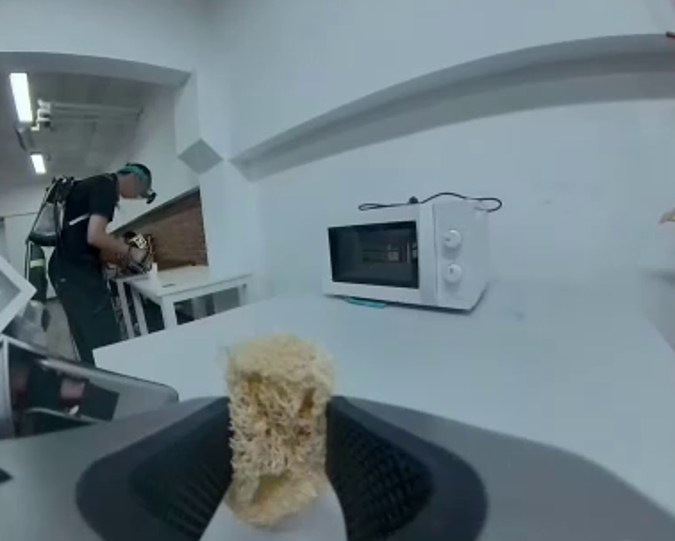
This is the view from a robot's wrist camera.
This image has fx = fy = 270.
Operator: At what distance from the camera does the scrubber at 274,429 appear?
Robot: about 4 inches
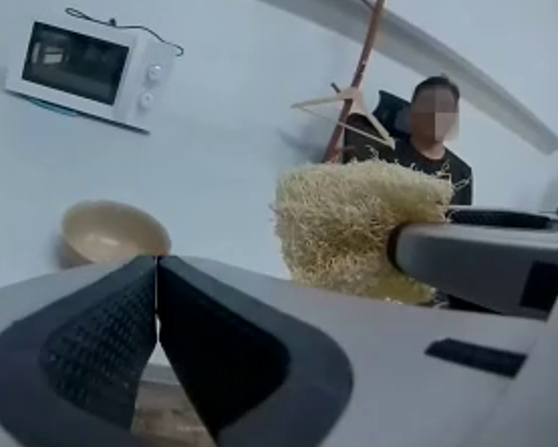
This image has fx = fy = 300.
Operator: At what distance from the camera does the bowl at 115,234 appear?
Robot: about 12 inches
